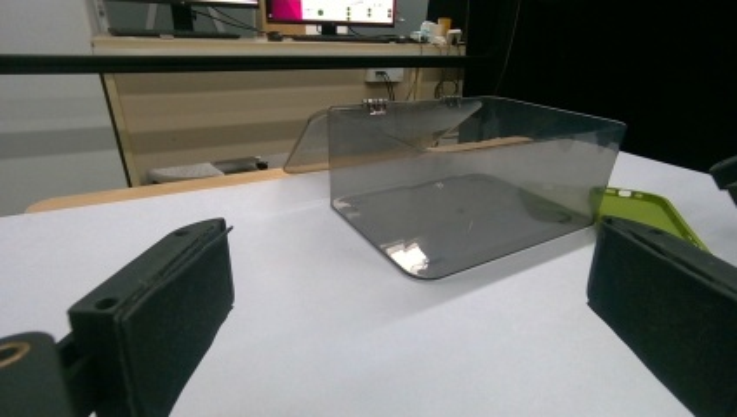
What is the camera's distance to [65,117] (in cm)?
113.1

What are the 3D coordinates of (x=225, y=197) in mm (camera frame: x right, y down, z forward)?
(-151, -11, 399)

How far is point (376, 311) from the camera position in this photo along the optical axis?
9.57 inches

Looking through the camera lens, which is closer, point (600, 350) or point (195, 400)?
point (195, 400)

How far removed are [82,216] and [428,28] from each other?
6.421ft

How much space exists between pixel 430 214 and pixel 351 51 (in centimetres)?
136.5

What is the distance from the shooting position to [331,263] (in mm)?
293

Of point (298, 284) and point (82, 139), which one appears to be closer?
point (298, 284)

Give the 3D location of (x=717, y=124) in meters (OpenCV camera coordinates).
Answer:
(1.015, -0.242, 1.086)

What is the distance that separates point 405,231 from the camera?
264 mm

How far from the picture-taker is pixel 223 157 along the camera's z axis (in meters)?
1.458

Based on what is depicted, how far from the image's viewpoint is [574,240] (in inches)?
13.29

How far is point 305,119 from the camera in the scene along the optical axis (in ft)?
5.051

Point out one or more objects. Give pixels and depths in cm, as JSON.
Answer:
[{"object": "box", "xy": [470, 190], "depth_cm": 25.3}, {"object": "case", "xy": [647, 209], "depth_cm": 39.9}]

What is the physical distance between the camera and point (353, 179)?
322 millimetres

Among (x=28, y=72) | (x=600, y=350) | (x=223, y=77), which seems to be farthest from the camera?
(x=223, y=77)

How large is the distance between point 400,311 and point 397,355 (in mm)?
37

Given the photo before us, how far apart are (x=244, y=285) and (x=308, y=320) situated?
5.9 cm
